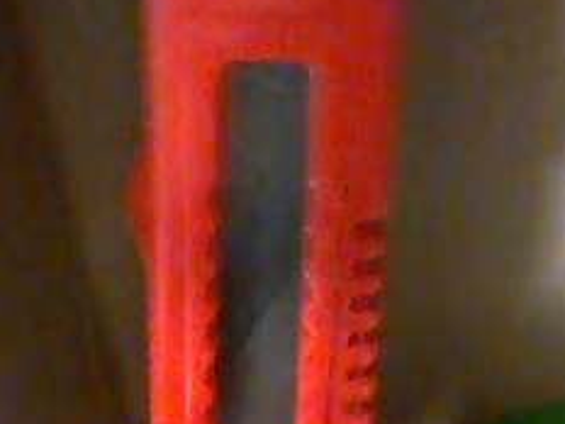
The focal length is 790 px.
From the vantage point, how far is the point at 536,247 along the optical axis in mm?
128

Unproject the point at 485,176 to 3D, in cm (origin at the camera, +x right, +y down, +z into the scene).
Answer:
(3.2, -0.5, 12.5)

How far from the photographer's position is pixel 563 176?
0.123 m

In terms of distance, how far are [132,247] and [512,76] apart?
0.068 meters

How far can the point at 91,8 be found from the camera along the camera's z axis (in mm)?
123

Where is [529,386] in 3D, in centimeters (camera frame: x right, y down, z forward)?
(4.3, 3.0, 13.7)

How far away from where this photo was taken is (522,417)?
0.138 meters

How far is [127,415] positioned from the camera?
0.150m

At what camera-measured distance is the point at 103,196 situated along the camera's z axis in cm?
13.4

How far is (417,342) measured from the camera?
0.448ft

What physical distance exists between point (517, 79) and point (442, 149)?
1.5 cm

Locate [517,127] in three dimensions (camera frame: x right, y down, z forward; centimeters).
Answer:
(3.6, -1.3, 12.2)

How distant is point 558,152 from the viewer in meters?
0.122

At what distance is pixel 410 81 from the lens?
0.121m

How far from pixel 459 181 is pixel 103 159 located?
0.191 feet

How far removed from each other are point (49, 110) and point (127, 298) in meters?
0.035
